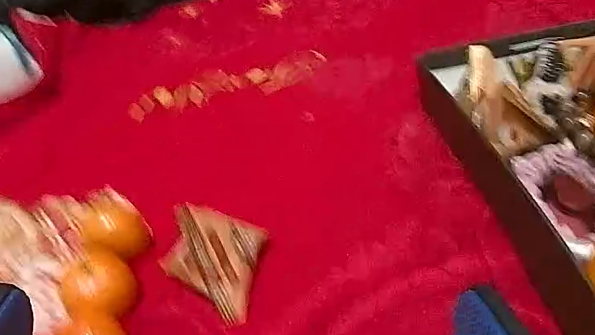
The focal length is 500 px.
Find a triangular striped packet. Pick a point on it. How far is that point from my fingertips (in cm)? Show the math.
Where the fingertips would meet: at (245, 279), depth ≈ 12.9 cm
Triangular striped packet: at (216, 262), depth ≈ 23.1 cm
Ahead = object depth - fingertip depth = 23.1 - 12.9 = 10.2 cm
Right of the fingertips ≈ -1.3 cm
Down from the fingertips ≈ 2.0 cm
Total distance = sqrt(ahead^2 + right^2 + down^2) = sqrt(10.2^2 + (-1.3)^2 + 2.0^2) = 10.5 cm
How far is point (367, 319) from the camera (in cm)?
21.2
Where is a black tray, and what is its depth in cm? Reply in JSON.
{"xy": [481, 147], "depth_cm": 24.7}
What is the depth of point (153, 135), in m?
0.413
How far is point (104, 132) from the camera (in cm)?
43.7
